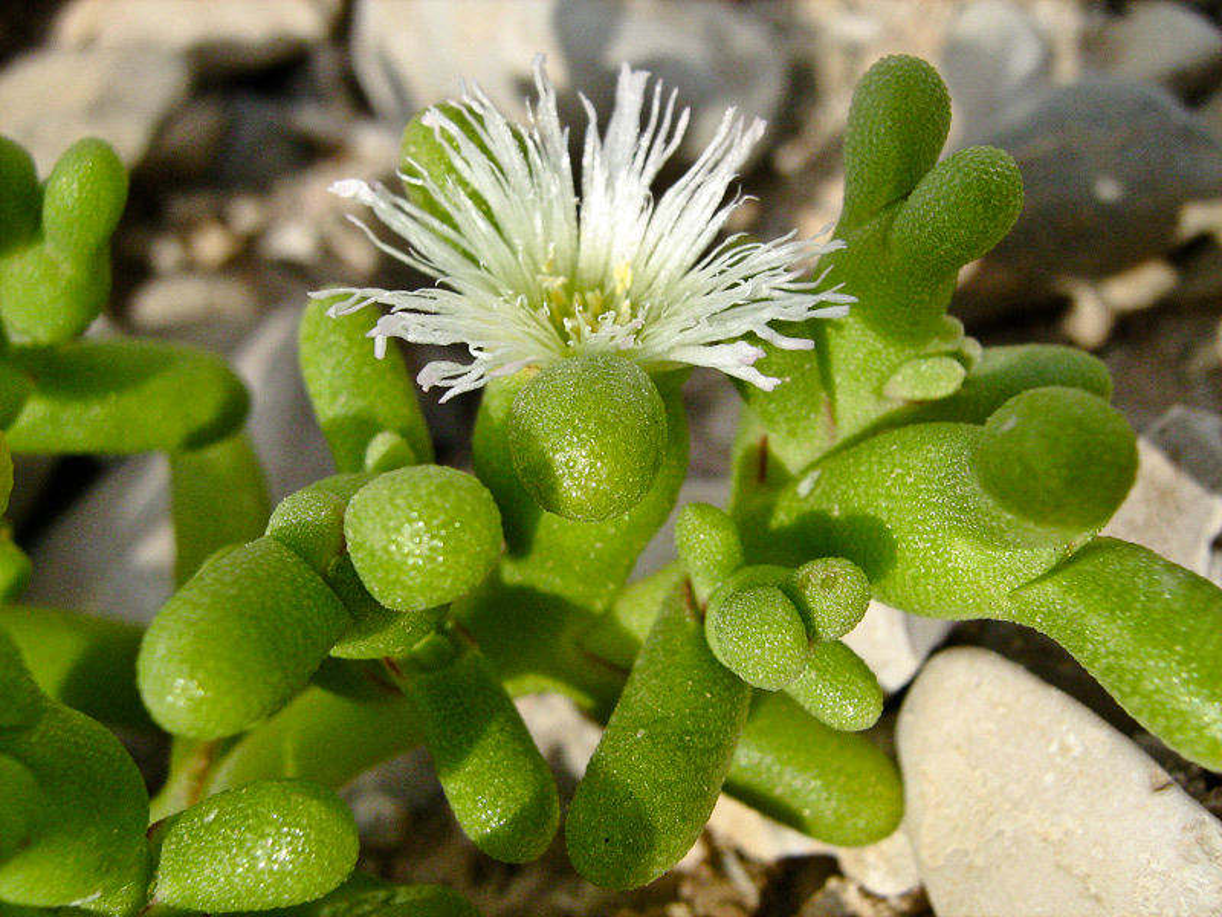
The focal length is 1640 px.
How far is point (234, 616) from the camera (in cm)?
5.6
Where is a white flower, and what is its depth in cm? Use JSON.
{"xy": [587, 246], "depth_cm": 7.3}
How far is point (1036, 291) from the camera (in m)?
0.106
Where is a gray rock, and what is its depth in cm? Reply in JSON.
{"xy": [136, 494], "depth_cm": 10.3}
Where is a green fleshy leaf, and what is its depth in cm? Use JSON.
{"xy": [483, 751], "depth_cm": 6.5}
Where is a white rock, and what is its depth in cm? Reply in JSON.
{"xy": [895, 642], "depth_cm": 8.0}
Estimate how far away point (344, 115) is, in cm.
13.2
